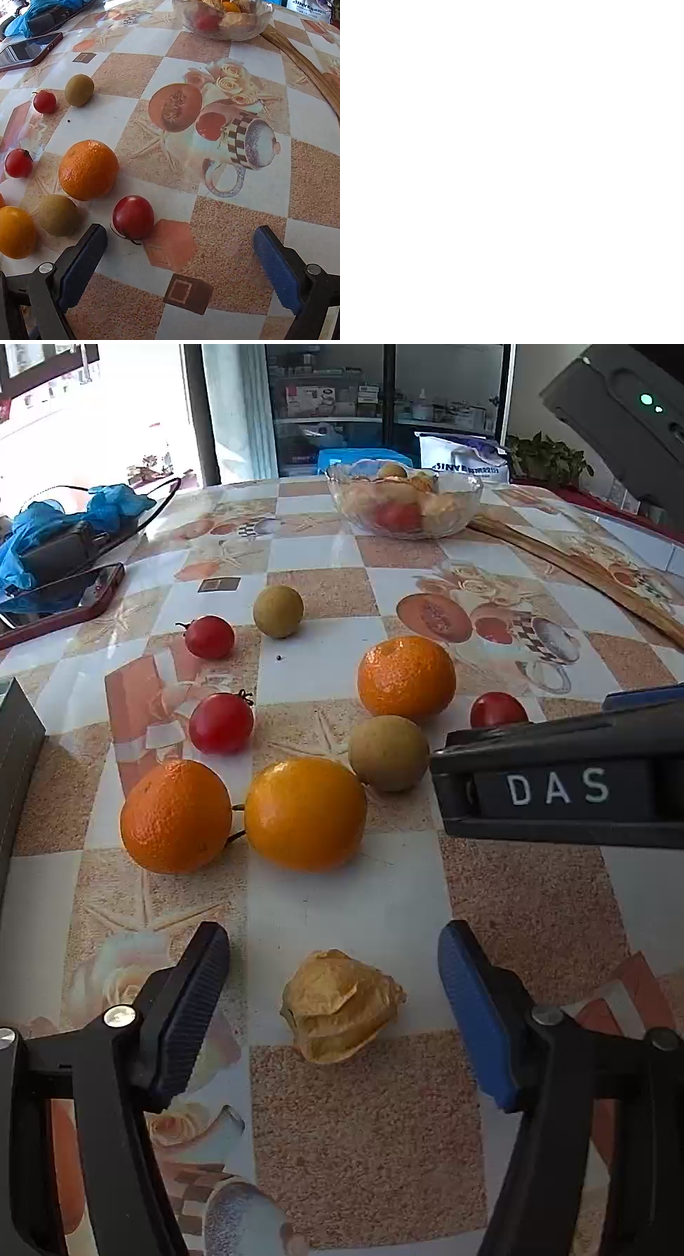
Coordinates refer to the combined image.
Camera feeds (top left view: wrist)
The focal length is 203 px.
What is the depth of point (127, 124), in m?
0.15
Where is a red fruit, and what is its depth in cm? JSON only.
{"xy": [133, 216], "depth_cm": 10.2}
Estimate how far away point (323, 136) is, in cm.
14.7
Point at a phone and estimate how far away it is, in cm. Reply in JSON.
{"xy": [24, 53], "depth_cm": 20.3}
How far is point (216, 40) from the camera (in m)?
0.20
